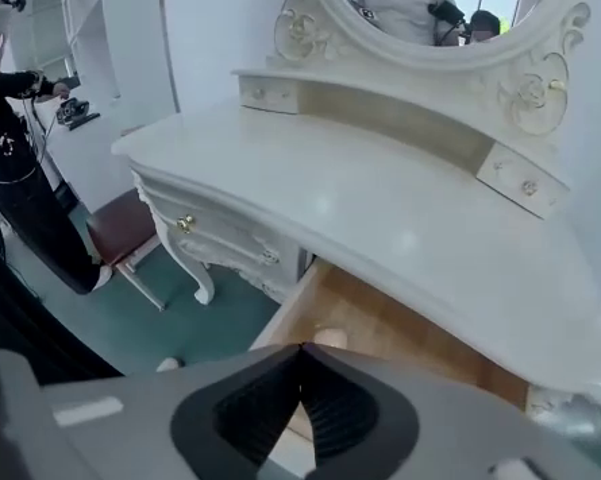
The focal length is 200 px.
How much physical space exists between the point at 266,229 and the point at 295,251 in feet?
0.147

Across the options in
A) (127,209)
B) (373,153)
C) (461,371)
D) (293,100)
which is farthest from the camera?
(127,209)

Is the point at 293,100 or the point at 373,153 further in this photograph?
the point at 293,100

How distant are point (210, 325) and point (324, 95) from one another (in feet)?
3.195

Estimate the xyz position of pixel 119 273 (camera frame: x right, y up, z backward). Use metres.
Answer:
(-1.107, -0.190, -1.000)

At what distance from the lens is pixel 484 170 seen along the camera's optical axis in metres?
0.281

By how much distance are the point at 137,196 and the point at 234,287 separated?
0.644m

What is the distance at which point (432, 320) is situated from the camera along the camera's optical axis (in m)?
0.158

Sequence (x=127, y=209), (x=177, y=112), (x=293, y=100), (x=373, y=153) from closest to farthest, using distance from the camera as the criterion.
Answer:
(x=373, y=153), (x=293, y=100), (x=127, y=209), (x=177, y=112)

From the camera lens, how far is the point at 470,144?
0.321 meters

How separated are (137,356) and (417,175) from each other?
124.1 cm

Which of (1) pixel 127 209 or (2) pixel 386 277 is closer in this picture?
(2) pixel 386 277

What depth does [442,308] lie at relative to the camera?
152 millimetres

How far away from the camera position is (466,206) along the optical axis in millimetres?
242

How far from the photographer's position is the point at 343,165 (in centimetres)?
28.3

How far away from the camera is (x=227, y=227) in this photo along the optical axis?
11.49 inches

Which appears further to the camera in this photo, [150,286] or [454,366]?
[150,286]

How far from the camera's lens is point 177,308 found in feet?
2.946

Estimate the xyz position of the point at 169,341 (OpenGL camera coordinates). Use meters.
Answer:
(-0.614, -0.469, -0.792)

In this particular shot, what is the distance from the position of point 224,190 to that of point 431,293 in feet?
0.805

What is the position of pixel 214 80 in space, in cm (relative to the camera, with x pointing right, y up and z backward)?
(-33.6, 62.7, -65.2)

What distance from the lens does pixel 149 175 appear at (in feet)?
0.902

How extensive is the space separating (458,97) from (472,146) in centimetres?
10.5
